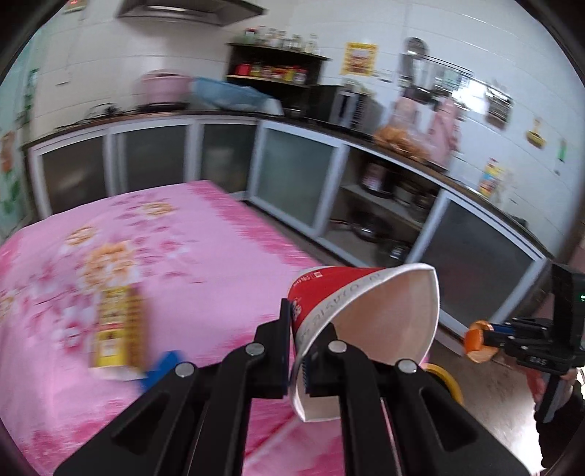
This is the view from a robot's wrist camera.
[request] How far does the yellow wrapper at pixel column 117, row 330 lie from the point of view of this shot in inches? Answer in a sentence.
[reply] From the viewpoint of this photo, the yellow wrapper at pixel column 117, row 330 is 7.0 in away.
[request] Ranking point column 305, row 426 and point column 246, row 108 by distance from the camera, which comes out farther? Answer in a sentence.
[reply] Of point column 305, row 426 and point column 246, row 108, the one sitting further away is point column 246, row 108.
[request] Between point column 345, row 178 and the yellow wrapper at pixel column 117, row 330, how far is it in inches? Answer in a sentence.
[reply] The direct distance between the yellow wrapper at pixel column 117, row 330 and point column 345, row 178 works out to 47.0 in.
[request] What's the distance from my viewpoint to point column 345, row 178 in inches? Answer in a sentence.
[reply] The depth of point column 345, row 178 is 45.8 in.
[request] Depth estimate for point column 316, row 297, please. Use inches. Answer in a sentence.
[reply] The camera is separated from point column 316, row 297 by 4.1 in.
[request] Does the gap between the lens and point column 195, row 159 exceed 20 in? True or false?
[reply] true
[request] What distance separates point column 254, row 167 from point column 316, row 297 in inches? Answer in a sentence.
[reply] Point column 316, row 297 lies at a distance from point column 254, row 167 of about 58.1 in.
